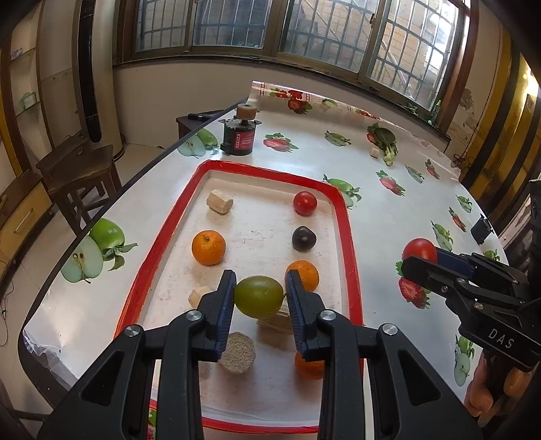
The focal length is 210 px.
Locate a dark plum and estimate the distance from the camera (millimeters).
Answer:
[303,239], 226 millimeters

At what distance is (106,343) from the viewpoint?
128mm

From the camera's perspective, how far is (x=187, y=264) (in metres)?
0.205

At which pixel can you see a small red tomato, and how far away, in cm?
(305, 203), 26.3 cm

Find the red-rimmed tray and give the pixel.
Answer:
[345,217]

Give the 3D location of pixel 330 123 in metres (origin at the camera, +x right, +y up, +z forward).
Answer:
(0.216, 0.298, 0.556)

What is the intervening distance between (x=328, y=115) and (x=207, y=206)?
499 mm

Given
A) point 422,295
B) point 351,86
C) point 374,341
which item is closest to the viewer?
point 374,341

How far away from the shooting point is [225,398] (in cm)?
12.3

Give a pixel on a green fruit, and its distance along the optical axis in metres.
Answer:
(259, 296), 0.106 metres

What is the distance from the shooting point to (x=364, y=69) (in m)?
0.951

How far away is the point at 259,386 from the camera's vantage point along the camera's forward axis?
0.135 metres

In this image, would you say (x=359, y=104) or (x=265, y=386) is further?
(x=359, y=104)

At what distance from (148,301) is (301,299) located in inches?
5.92

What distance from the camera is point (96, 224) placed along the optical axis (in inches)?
7.38

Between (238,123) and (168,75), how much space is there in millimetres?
1435

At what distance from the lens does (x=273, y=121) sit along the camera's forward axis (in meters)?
0.510

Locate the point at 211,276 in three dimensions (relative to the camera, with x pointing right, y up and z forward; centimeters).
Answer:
(-4.9, -5.5, 20.0)

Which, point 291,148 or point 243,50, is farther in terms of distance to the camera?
point 243,50

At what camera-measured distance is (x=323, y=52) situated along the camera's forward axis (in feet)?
3.404

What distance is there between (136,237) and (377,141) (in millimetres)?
667
